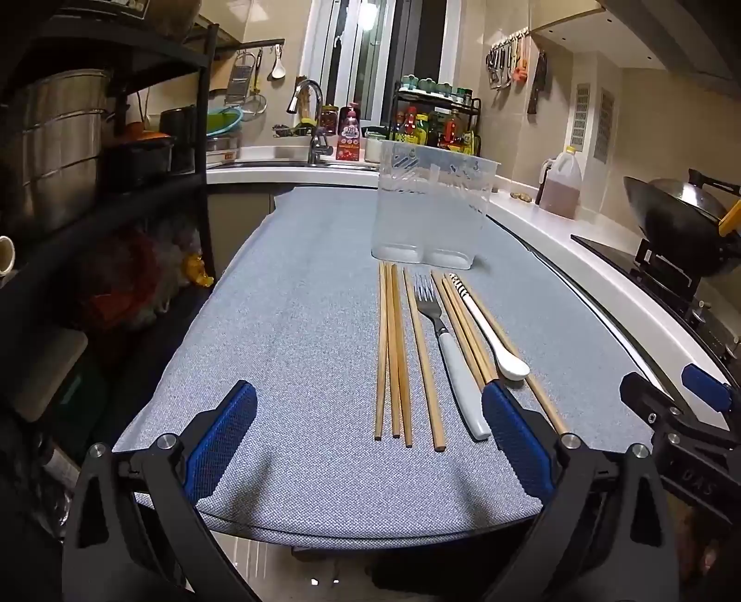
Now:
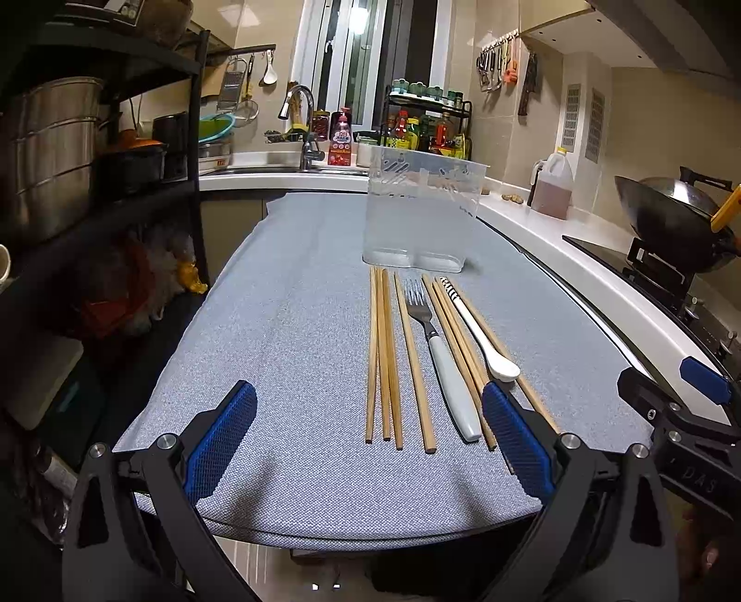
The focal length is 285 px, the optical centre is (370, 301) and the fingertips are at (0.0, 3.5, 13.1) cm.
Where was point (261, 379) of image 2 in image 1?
[269, 374]
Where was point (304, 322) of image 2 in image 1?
[313, 317]
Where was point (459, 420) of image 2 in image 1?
[468, 418]
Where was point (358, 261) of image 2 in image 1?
[367, 256]
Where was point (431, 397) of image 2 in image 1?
[441, 394]
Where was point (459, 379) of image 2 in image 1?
[469, 377]
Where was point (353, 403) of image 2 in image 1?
[362, 399]
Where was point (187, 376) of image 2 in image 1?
[193, 370]
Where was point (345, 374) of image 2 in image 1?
[355, 370]
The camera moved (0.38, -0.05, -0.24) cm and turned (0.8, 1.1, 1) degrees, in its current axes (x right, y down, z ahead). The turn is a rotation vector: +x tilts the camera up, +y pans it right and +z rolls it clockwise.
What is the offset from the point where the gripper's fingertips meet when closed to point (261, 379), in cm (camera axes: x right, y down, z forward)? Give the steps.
In image 1: (269, 374)
Lens distortion: small
Corrected for the turn = (269, 374) rotated by (-0.8, -1.1, -1) degrees = (264, 381)
Shift in x = 264 - 261 = 3 px, too small to triangulate
Depth ≈ 18.4 cm
Right of the camera ≈ -7.6 cm
Down from the camera ≈ 5.5 cm
From the fingertips = (right, down, depth) - fingertips = (-7.6, 5.5, 18.4) - (0.0, 3.5, 13.1) = (-7.6, 2.0, 5.3) cm
Between the fingers? no
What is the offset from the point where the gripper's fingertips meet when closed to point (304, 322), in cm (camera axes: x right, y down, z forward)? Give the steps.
In image 1: (313, 317)
Lens distortion: small
Corrected for the turn = (313, 317) rotated by (-0.8, -1.1, -1) degrees = (308, 322)
Shift in x = 308 - 304 = 4 px, too small to triangulate
Depth ≈ 24.9 cm
Right of the camera ≈ -5.9 cm
Down from the camera ≈ 2.0 cm
From the fingertips = (right, down, depth) - fingertips = (-5.9, 2.0, 24.9) - (0.0, 3.5, 13.1) = (-5.9, -1.5, 11.8) cm
Between the fingers? no
